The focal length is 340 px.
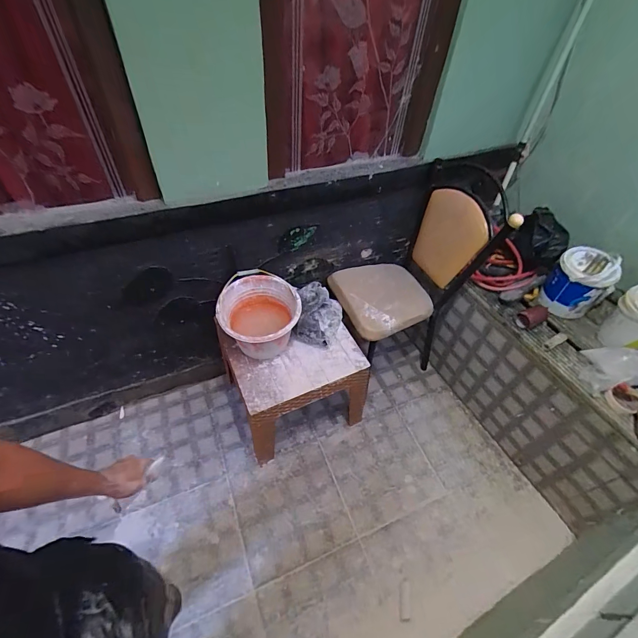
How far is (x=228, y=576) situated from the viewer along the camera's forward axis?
1.16m

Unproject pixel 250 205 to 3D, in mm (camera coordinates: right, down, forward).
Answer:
(-205, -340, 1038)

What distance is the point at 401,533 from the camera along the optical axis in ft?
4.13

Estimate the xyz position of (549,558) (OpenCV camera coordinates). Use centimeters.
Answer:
(79.9, 83.0, 119.6)

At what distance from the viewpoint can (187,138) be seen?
0.89m

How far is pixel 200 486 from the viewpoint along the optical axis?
4.360 ft

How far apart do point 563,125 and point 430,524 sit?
1.51 meters

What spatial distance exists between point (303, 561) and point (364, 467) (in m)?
0.39

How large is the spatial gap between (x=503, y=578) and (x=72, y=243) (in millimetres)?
1672

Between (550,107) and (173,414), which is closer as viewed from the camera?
(550,107)

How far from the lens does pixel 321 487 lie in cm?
134.2

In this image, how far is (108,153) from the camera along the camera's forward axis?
86.2cm

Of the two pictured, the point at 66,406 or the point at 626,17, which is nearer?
the point at 626,17

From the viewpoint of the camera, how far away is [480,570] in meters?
1.19

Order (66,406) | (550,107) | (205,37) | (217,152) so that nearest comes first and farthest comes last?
(205,37)
(217,152)
(550,107)
(66,406)

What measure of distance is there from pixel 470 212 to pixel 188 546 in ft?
4.86

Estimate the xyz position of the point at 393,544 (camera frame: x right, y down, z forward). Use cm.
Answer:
(26.6, 81.0, 123.9)

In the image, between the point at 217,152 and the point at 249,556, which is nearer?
the point at 217,152

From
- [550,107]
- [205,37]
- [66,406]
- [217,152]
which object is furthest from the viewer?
[66,406]

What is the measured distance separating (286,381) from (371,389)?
57.9cm

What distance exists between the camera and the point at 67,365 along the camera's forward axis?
1194 mm

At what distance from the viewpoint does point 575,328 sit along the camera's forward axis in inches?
47.79

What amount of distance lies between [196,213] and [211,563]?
3.798 feet
